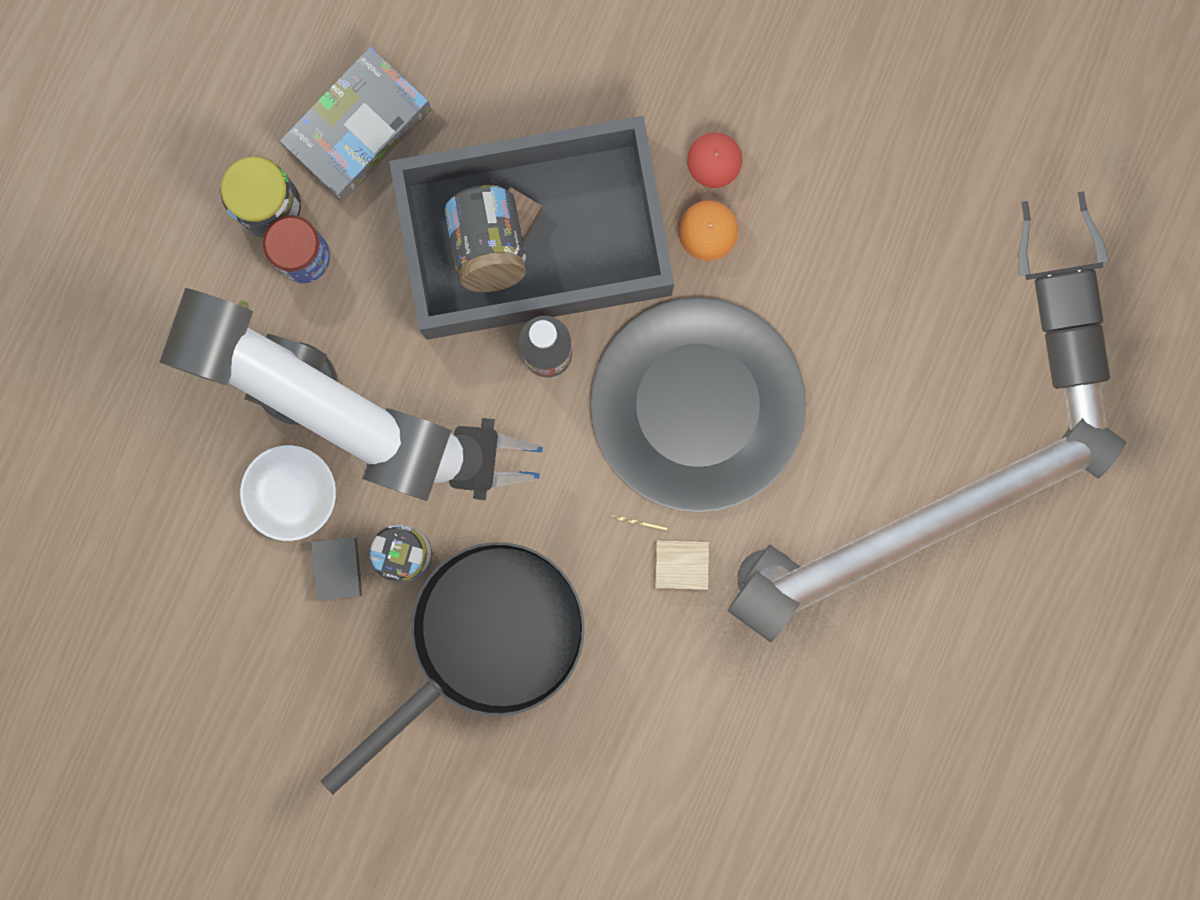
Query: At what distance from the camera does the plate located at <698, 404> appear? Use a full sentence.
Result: The camera's distance to the plate located at <698, 404> comes out to 3.0 metres.
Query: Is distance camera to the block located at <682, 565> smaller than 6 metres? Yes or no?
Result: Yes
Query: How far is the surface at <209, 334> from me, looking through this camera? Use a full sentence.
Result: The depth of the surface at <209, 334> is 2.5 metres.
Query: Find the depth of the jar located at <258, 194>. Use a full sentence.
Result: The jar located at <258, 194> sits 2.9 metres from the camera.
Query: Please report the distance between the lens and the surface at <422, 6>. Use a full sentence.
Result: Along the camera's viewing axis, the surface at <422, 6> is 3.0 metres out.
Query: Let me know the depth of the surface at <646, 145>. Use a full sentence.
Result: Measured from the camera, the surface at <646, 145> is 2.9 metres away.
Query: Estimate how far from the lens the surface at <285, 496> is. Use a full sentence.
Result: The depth of the surface at <285, 496> is 3.0 metres.
